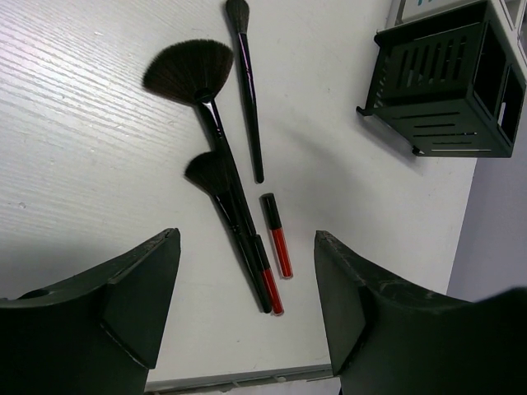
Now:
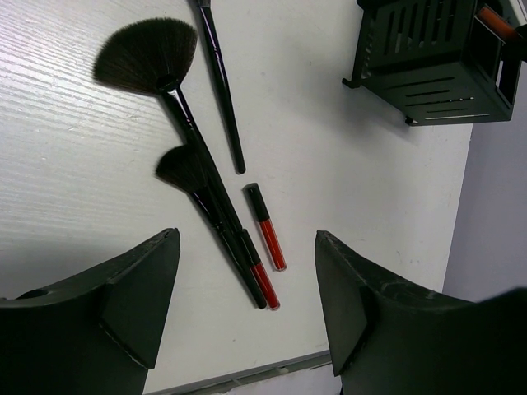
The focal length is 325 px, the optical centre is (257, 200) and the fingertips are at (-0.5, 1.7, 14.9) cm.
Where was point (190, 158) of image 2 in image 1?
[217, 162]
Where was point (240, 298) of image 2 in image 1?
[247, 301]
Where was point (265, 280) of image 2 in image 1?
[272, 286]
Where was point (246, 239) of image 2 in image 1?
[259, 244]
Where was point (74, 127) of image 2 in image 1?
[121, 125]
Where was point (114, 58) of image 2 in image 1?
[162, 69]
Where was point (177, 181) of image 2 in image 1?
[203, 183]
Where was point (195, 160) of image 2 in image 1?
[221, 165]
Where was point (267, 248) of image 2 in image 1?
[276, 256]
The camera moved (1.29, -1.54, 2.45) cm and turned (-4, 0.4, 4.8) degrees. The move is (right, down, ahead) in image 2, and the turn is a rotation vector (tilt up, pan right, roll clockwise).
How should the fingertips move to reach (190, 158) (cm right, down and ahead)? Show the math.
Same point in image 1: (217, 162)
Lens distortion: small
Without the rotation = (217, 162) rotated by (4, -0.4, -4.8) degrees = (210, 142)
Disparity in x = 210 - 190 = 20 px
Pixels from centre = 210 - 257 = -47 px
Depth = (focal length · move right - pixels from centre · move ahead) / disparity = (325 · 1.29 - (-47) · 2.45) / 20 = (419.25 - (-115.15)) / 20 = 534.4 / 20 = 26.7 cm
Right of the camera = (x - centre x) · depth / focal length = (190 - 257) · 26.7 / 325 = -5.5 cm
Down from the camera = (y - centre y) · depth / focal length = (158 - 200) · 26.7 / 325 = -3.5 cm
Offset = (right, down, depth) - fingertips = (-5.5, -3.5, 26.7) - (-0.5, 1.7, 14.9) = (-5.0, -5.2, 11.8) cm
Would the fingertips close on that exact spot? no
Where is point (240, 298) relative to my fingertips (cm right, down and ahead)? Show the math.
Same point in image 1: (247, 301)
Lens distortion: small
Without the rotation = (247, 301) rotated by (4, -0.4, -4.8) degrees = (252, 277)
Disparity in y = 277 - 298 = -21 px
Pixels from centre = 277 - 200 = 77 px
Depth = (focal length · move down - pixels from centre · move ahead) / disparity = (325 · (-1.54) - 77 · 2.45) / (-21) = (-500.5 - 188.65) / (-21) = -689.15 / (-21) = 32.8 cm
Right of the camera = (x - centre x) · depth / focal length = (240 - 257) · 32.8 / 325 = -1.7 cm
Down from the camera = (y - centre y) · depth / focal length = (298 - 200) · 32.8 / 325 = 9.9 cm
Offset = (right, down, depth) - fingertips = (-1.7, 9.9, 32.8) - (-0.5, 1.7, 14.9) = (-1.2, 8.2, 17.9) cm
Would the fingertips close on that exact spot? no
